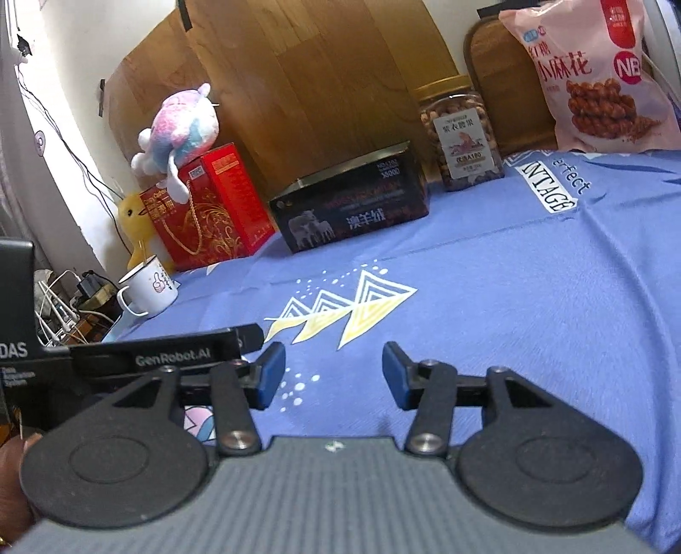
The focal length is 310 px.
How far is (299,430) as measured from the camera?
0.578 feet

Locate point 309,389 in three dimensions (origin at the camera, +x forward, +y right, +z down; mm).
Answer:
(203, -15, 80)

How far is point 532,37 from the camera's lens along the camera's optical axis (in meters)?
0.27

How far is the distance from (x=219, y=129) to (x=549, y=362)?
0.64 meters

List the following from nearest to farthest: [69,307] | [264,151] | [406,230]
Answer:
[406,230], [264,151], [69,307]

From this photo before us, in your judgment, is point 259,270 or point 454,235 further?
point 259,270

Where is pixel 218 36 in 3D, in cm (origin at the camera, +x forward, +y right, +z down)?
(44.0, -21.2, -44.0)

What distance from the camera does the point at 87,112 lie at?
59.5cm

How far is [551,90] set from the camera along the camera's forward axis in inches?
12.02

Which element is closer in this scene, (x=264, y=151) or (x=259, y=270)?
(x=259, y=270)

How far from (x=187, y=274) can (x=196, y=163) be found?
0.22 meters

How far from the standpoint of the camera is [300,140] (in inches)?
21.10

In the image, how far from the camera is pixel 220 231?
530mm

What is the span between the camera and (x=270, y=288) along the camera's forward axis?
364 millimetres

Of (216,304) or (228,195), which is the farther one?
(228,195)

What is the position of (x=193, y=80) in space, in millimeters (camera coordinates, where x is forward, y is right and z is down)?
(505, -277, -384)

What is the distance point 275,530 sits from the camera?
0.109ft

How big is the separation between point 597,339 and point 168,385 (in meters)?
0.20

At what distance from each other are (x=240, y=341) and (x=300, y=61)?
492mm

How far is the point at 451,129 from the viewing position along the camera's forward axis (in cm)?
36.6

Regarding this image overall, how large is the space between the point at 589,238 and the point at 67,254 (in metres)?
1.15

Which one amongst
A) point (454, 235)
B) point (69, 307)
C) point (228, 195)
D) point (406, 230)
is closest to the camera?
point (454, 235)

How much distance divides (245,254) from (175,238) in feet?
0.53
